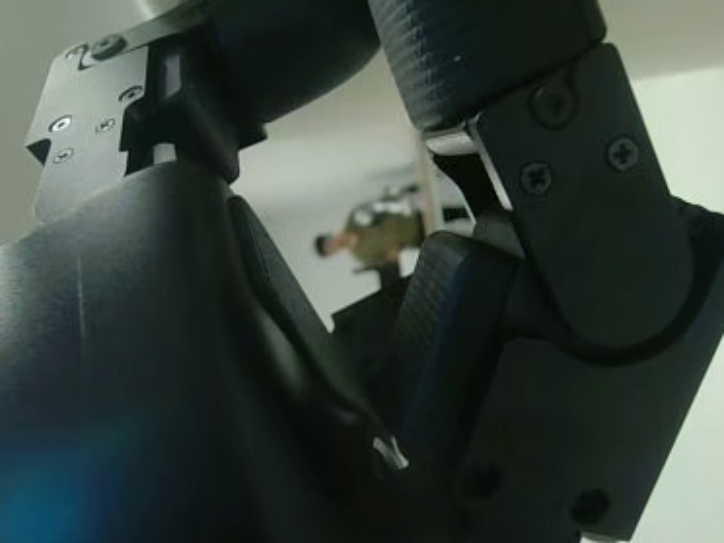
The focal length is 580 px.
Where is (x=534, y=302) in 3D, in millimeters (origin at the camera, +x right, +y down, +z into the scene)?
(22, 4, 72)

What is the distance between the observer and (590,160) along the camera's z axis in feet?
0.225

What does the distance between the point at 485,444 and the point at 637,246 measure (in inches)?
1.24

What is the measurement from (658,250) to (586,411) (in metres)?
0.022

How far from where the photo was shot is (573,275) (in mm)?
70

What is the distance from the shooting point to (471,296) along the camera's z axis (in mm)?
72

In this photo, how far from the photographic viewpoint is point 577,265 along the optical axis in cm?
6.9

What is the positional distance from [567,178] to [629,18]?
8.6 centimetres

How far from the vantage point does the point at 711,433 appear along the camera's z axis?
9.70 inches

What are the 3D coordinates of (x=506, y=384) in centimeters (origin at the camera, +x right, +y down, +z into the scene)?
(1.9, 1.4, 7.2)

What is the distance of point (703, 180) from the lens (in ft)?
0.723

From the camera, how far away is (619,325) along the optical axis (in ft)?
0.229

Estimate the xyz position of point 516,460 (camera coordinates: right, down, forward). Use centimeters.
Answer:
(2.0, 2.5, 7.3)

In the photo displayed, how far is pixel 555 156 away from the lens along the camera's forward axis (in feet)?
0.225

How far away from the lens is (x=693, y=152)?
0.737 feet
